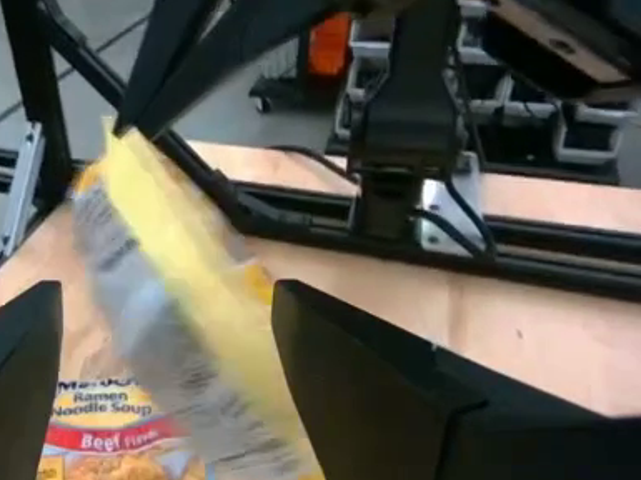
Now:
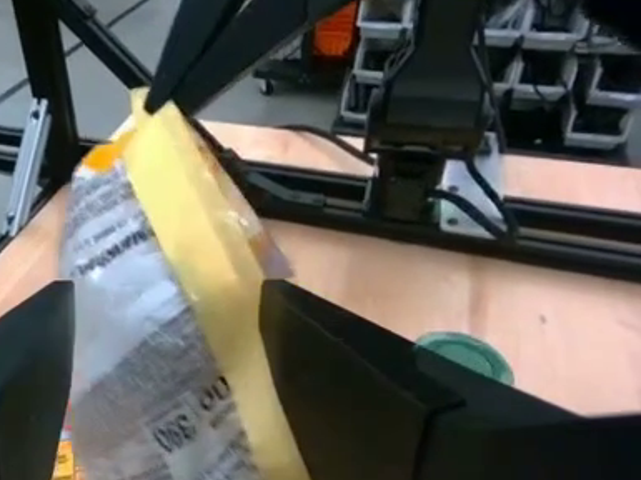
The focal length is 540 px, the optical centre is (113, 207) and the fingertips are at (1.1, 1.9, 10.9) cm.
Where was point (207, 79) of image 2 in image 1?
[164, 110]
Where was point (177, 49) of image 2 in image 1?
[138, 83]
